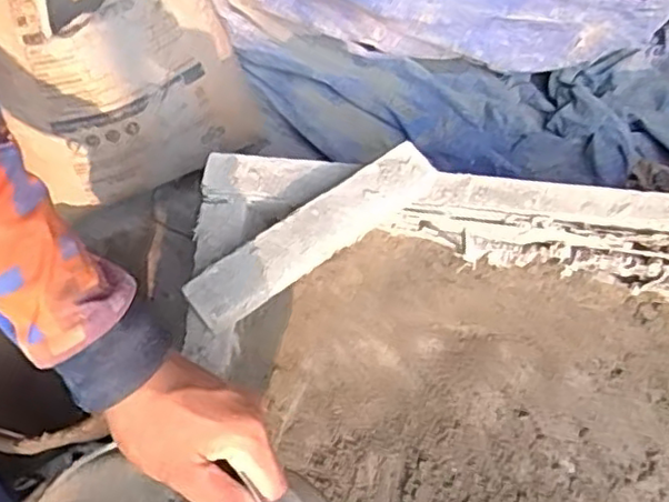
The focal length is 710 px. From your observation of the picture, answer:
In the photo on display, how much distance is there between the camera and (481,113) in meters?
1.14

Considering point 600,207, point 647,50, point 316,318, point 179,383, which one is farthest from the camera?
point 647,50

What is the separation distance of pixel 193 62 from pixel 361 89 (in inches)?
10.93

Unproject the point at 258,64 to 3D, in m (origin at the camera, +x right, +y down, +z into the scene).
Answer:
(-0.121, -0.295, 1.119)

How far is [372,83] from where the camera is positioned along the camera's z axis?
1138 mm

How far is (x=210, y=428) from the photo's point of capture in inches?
14.30

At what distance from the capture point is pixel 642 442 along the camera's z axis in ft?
3.10

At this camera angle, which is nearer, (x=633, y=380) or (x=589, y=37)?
(x=633, y=380)

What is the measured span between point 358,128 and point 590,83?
41.4 cm

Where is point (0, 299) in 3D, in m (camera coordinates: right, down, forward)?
(-0.167, 0.024, 0.353)

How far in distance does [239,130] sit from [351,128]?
0.18 metres

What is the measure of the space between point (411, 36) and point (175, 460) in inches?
33.18

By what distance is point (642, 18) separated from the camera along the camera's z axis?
1171 millimetres

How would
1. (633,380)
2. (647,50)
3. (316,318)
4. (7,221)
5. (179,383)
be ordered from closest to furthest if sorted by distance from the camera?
1. (7,221)
2. (179,383)
3. (316,318)
4. (633,380)
5. (647,50)

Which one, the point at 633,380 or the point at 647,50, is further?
the point at 647,50

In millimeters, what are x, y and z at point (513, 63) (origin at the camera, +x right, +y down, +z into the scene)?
(284, -296, 1118)

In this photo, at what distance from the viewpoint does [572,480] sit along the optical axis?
927mm

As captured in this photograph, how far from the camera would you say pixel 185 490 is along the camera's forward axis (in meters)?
0.36

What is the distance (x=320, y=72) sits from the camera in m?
1.13

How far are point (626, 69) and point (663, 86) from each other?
0.232ft

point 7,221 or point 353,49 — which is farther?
point 353,49

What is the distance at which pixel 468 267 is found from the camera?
821 mm

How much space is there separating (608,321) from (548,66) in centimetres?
46.7
